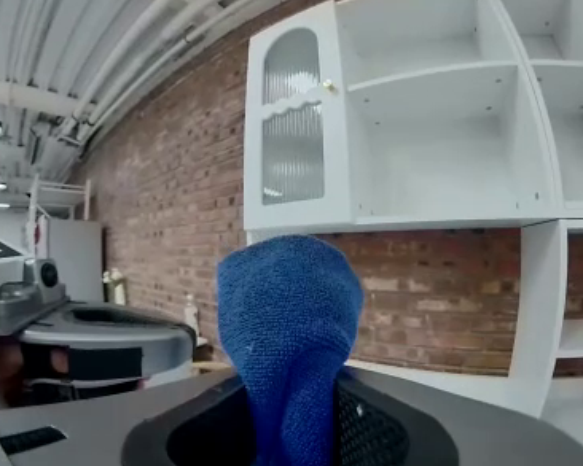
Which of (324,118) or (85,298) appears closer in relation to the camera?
(324,118)

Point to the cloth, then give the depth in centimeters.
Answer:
[285, 322], 8.6 centimeters

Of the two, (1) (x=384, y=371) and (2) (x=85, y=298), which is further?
(2) (x=85, y=298)

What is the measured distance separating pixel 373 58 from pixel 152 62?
1.487 m

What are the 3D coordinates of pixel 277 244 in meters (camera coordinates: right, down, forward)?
(-0.006, 0.005, 0.112)

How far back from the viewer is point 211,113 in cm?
121.3

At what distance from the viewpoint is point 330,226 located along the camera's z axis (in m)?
0.549

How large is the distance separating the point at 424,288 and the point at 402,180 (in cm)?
33.8

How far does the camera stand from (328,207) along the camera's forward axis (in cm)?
50.7

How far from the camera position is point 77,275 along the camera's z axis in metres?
1.662

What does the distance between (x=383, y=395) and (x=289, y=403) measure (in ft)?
0.108

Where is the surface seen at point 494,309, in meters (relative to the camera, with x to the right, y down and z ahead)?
(0.600, 0.218, 0.562)

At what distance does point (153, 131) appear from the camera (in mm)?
1546

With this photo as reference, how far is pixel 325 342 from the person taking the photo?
3.38 inches

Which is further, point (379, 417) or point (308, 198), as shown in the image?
point (308, 198)

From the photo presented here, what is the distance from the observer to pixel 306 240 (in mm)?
112

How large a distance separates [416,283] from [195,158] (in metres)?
1.226

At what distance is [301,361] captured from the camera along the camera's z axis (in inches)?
3.14
